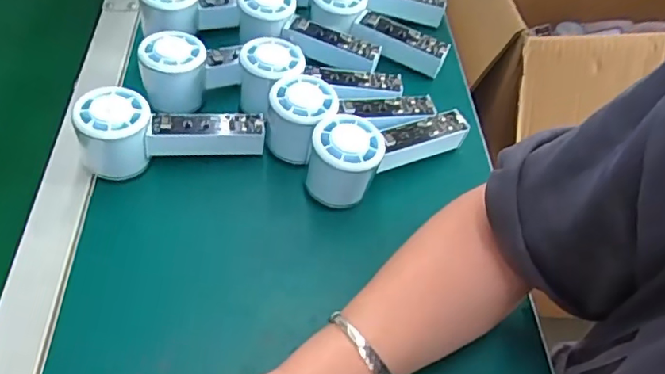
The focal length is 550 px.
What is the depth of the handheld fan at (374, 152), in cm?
47.8
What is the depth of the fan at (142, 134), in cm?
47.9
